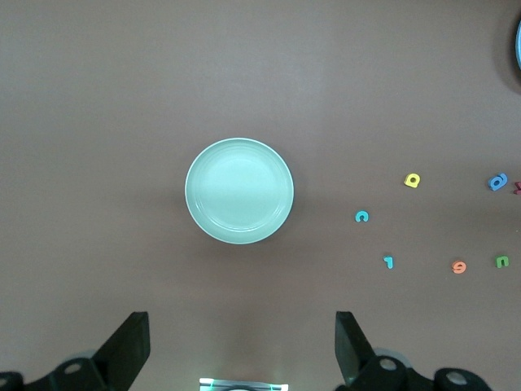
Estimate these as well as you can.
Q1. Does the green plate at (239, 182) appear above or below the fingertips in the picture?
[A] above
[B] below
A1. [A]

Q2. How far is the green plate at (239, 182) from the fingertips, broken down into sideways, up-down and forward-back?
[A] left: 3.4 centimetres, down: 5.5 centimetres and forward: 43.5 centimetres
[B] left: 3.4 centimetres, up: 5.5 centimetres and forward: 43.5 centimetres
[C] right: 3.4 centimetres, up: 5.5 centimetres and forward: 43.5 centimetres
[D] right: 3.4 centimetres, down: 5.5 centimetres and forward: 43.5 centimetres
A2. [B]

